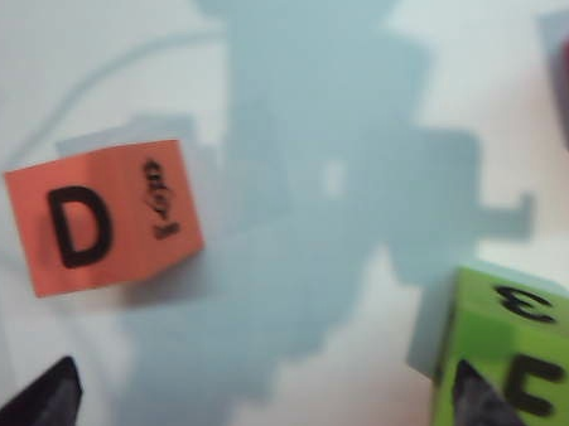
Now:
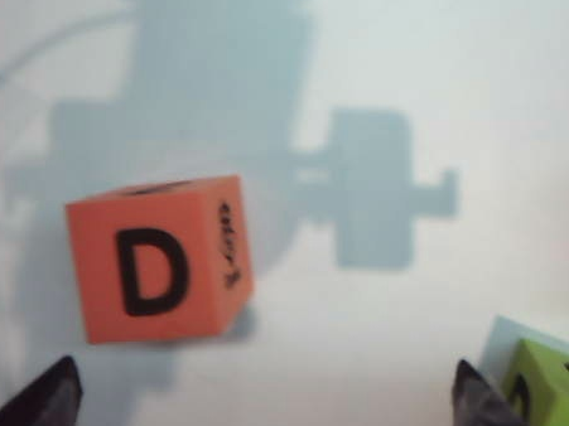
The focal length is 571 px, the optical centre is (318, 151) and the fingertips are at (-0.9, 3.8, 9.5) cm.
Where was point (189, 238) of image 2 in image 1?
[110, 194]
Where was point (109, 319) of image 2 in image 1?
[50, 272]
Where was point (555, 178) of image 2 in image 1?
[472, 102]
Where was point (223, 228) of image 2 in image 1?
[151, 184]
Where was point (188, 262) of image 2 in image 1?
[111, 216]
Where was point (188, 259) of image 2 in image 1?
[110, 212]
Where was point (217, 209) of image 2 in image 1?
[141, 167]
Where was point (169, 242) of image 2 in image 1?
[92, 198]
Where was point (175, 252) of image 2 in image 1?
[99, 207]
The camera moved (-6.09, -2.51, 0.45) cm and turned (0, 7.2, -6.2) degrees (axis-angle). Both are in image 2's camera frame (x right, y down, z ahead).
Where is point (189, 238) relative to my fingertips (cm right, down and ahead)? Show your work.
Same point in image 1: (110, 194)
Lens distortion: small
With the camera's turn undone = (110, 194) rotated by (0, -7.2, 6.2) degrees = (21, 168)
Disparity in x = 21 - 189 = -168 px
Pixels from centre = 21 - 318 = -297 px
Depth = (focal length * move right - pixels from centre * move ahead) / disparity = (571 * (-6.09) - (-297) * 0.45) / (-168) = (-3477.39 - (-133.65)) / (-168) = -3343.74 / (-168) = 19.9 cm
Right of the camera = (x - centre x) * depth / focal length = (189 - 318) * 19.9 / 571 = -4.5 cm
Down from the camera = (y - centre y) * depth / focal length = (238 - 151) * 19.9 / 571 = 3.0 cm
Offset = (right, down, depth) - fingertips = (-4.5, 3.0, 19.9) - (-0.9, 3.8, 9.5) = (-3.6, -0.8, 10.4) cm
Between the fingers? no
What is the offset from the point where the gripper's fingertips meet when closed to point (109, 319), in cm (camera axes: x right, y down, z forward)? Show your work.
Same point in image 1: (50, 272)
Lens distortion: small
With the camera's turn undone = (50, 272) rotated by (0, -7.2, 6.2) degrees = (-56, 245)
Disparity in x = -56 - 109 = -165 px
Pixels from centre = -56 - 318 = -374 px
Depth = (focal length * move right - pixels from centre * move ahead) / disparity = (571 * (-6.09) - (-374) * 0.45) / (-165) = (-3477.39 - (-168.3)) / (-165) = -3309.09 / (-165) = 20.1 cm
Right of the camera = (x - centre x) * depth / focal length = (109 - 318) * 20.1 / 571 = -7.4 cm
Down from the camera = (y - centre y) * depth / focal length = (319 - 151) * 20.1 / 571 = 5.9 cm
Offset = (right, down, depth) - fingertips = (-7.4, 5.9, 20.1) - (-0.9, 3.8, 9.5) = (-6.5, 2.1, 10.6) cm
Between the fingers? no
